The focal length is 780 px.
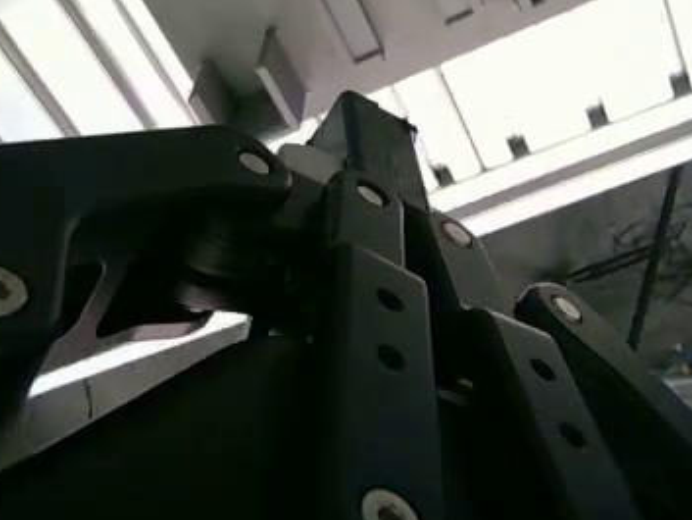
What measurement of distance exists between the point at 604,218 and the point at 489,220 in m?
1.066

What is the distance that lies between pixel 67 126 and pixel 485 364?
0.330 metres

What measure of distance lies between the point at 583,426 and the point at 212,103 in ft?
0.887

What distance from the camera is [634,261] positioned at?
1424 millimetres

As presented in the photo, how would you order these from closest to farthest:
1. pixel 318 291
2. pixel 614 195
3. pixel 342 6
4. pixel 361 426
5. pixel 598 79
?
pixel 361 426 < pixel 318 291 < pixel 342 6 < pixel 598 79 < pixel 614 195

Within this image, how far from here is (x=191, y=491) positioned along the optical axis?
0.071m

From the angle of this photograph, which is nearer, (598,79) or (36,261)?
(36,261)

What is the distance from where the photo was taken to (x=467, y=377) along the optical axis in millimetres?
104

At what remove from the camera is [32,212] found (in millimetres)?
84

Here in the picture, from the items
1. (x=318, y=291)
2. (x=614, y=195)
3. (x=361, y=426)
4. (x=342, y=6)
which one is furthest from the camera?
(x=614, y=195)

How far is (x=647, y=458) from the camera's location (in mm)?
106

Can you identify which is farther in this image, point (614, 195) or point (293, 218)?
point (614, 195)

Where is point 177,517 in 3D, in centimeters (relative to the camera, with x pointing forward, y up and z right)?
(6.8, -2.2, -1.4)

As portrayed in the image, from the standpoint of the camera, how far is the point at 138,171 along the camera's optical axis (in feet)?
0.328

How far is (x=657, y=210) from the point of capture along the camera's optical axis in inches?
54.73

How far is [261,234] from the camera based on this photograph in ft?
0.373

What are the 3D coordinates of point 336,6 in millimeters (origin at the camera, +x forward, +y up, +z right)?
(324, 108, -4)

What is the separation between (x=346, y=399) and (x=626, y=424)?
50 mm

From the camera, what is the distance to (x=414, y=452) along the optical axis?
0.077 m

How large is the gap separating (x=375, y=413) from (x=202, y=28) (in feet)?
0.966

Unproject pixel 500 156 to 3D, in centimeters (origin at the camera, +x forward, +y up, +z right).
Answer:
(38.7, 5.2, 7.7)

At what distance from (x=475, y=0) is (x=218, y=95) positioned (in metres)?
0.119

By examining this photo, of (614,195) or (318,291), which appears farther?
(614,195)
